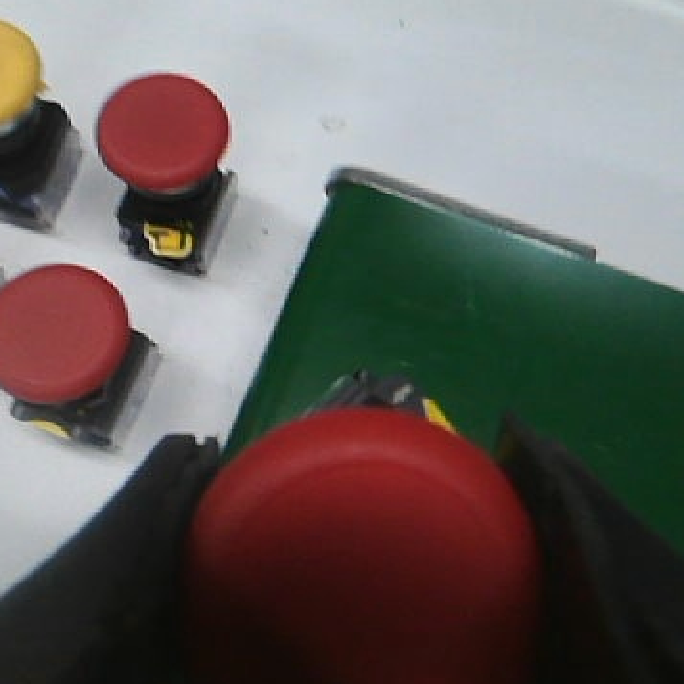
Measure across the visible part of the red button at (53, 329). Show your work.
Actual size ≈ 3.7 cm
Endpoints: (38, 268), (71, 399)
Size in pixels = √((71 − 38)² + (399 − 268)²) = 135 px
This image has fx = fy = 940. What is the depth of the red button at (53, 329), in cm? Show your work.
Depth = focal length × actual size / size in pixels = 940 × 3.7 / 135 = 25.8 cm
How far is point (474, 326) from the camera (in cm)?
26.0
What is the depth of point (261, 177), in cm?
34.6
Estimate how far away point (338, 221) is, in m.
0.27
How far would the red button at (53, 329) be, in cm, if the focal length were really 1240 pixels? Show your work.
Depth = focal length × actual size / size in pixels = 1240 × 3.7 / 135 = 34.0 cm
